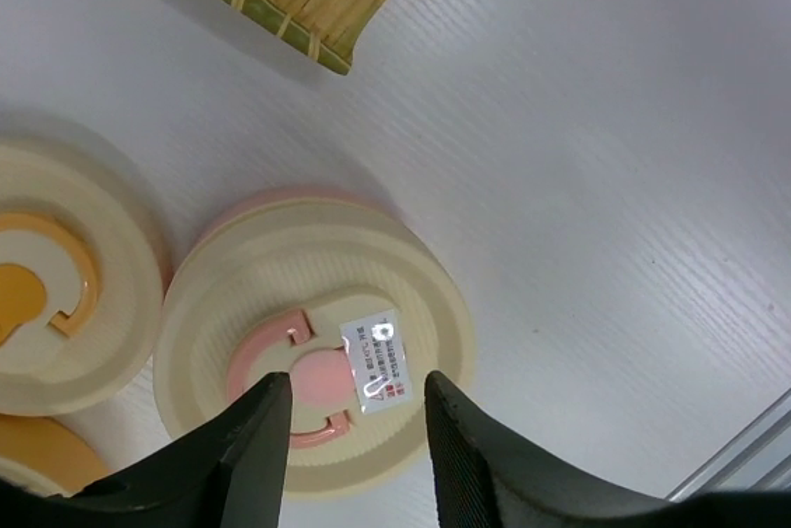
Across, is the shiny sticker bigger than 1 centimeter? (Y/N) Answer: Y
